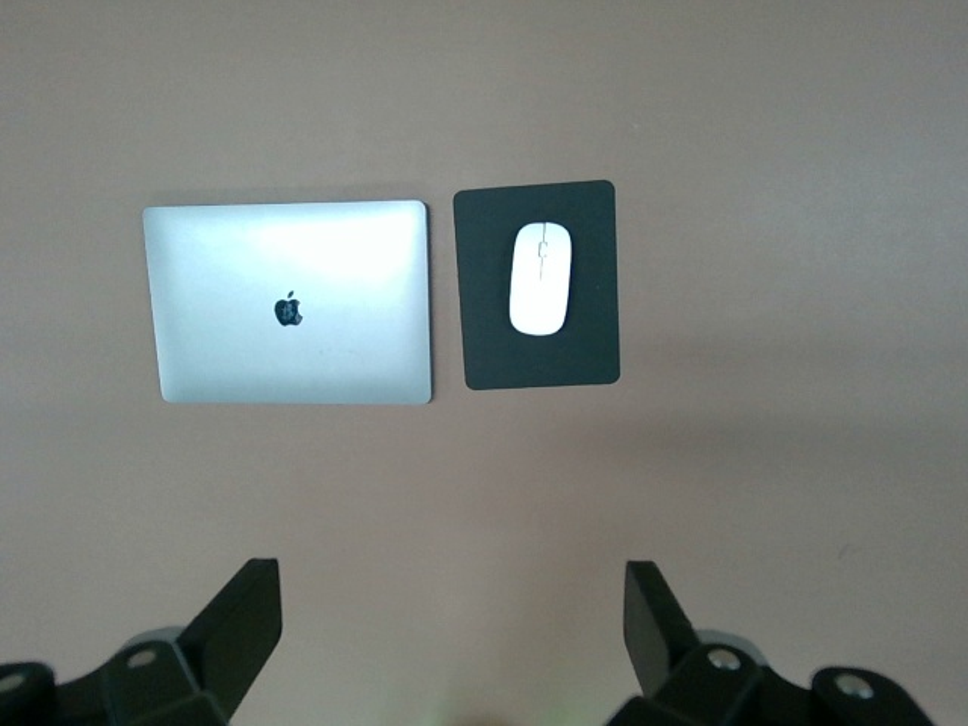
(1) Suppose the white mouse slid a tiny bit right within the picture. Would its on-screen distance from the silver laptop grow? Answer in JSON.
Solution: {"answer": "yes"}
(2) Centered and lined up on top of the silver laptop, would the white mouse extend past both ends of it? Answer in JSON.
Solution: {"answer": "no"}
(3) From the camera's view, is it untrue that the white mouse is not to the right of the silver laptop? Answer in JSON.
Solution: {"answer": "yes"}
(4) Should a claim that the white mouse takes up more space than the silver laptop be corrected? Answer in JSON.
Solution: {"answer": "yes"}
